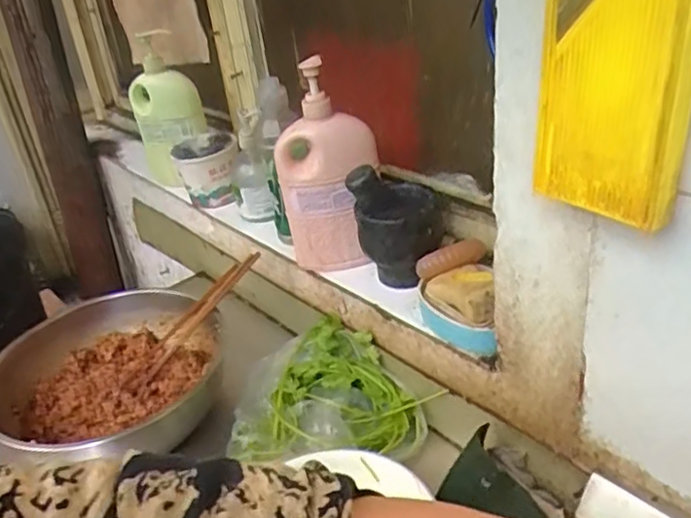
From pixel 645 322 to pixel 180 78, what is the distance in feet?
2.56

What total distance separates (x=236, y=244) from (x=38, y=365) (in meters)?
0.34

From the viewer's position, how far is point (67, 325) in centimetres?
97.2

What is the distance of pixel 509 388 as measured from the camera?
67.2 cm

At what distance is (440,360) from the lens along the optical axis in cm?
74.4

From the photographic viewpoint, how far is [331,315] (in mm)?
892

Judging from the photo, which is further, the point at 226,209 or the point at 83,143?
the point at 83,143

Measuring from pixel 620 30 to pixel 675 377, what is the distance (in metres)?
0.27

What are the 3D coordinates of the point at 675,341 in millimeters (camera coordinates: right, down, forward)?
(248, 62, 491)

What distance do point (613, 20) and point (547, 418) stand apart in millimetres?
386

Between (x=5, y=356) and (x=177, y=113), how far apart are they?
1.627 feet

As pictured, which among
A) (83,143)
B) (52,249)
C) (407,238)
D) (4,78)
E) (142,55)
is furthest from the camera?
(52,249)

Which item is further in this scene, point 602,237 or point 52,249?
point 52,249

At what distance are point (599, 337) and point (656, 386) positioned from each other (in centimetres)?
5.7

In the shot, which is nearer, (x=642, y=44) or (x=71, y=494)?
(x=71, y=494)

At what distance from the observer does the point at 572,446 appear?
627mm

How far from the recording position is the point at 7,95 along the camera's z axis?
1957 millimetres

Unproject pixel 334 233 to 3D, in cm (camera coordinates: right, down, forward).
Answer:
(-1.5, -3.4, 86.0)

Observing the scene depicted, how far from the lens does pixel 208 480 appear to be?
266mm

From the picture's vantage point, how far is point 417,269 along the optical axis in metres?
0.76

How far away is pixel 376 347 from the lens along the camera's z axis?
2.708ft

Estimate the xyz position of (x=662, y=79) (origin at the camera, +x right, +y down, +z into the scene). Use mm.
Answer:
(193, -109, 398)

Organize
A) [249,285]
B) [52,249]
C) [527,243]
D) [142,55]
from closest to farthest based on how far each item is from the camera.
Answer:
[527,243], [249,285], [142,55], [52,249]
